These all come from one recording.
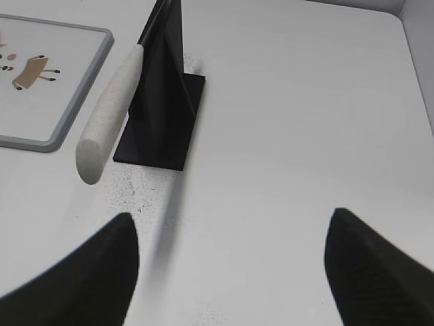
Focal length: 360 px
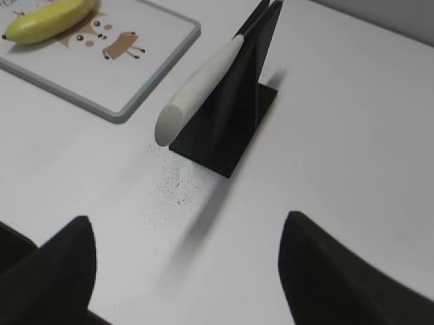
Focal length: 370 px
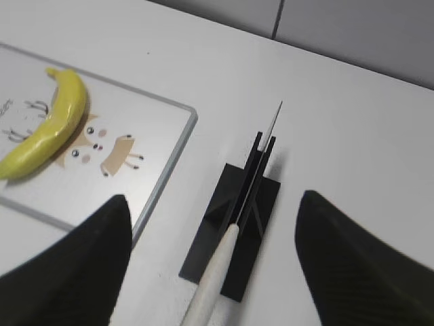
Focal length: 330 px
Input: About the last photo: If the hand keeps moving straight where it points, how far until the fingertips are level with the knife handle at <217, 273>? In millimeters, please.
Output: approx. 99 millimetres
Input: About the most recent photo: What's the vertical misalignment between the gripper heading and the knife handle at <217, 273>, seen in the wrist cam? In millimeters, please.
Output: down: 123 millimetres
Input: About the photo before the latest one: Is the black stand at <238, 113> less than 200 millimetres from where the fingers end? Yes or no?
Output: no
